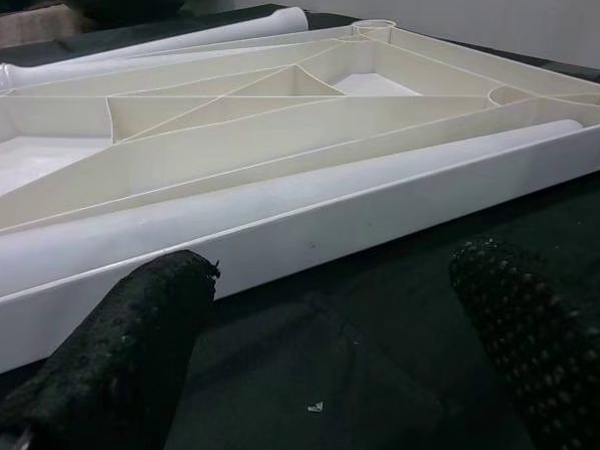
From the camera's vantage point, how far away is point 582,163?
24.1 cm

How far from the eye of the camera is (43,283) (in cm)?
15.0

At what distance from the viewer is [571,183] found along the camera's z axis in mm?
265

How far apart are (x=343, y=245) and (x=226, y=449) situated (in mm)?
98

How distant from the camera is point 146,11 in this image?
0.87 metres

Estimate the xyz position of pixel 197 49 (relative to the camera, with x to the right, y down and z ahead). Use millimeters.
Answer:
(-105, -179, 425)

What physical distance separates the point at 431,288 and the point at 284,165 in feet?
0.32

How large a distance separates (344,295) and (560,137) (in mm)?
151

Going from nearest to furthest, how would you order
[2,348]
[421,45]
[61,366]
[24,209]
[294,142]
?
[61,366] < [2,348] < [24,209] < [294,142] < [421,45]

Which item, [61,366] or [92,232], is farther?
[92,232]

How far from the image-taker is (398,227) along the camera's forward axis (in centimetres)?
20.5

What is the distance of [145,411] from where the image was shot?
6.5cm

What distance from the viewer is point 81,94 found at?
36.7 cm

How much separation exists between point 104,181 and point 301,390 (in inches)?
6.42

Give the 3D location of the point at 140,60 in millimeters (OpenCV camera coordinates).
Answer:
(-150, -154, 391)

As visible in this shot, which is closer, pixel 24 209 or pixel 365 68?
pixel 24 209

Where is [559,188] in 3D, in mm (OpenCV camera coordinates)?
(167, -24, 262)

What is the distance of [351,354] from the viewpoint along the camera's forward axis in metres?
0.17

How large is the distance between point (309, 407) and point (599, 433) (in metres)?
0.10

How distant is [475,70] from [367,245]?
25.6cm

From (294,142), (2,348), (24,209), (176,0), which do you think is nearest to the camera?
(2,348)

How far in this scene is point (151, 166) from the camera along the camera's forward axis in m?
0.25

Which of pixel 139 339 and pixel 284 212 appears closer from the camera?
pixel 139 339
